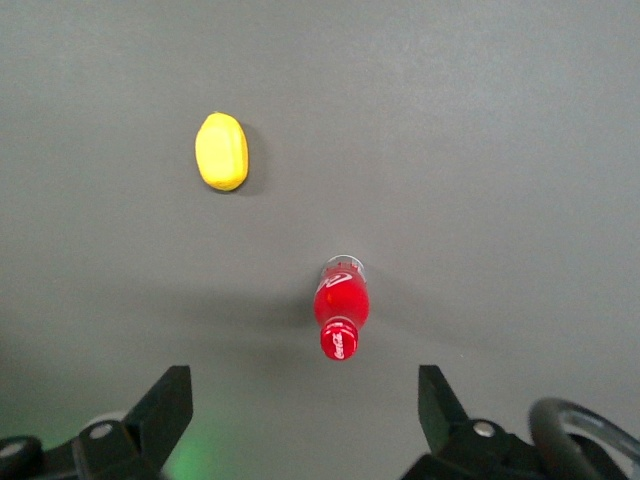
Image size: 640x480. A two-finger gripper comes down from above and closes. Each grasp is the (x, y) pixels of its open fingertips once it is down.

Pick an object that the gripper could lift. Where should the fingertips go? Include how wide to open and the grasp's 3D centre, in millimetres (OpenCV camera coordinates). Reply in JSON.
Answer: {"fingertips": [[191, 163], [264, 150]], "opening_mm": 85, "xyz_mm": [-108, -92, 427]}

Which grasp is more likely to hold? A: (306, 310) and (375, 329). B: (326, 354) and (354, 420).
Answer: A

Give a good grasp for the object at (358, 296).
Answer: [[308, 318], [371, 320]]

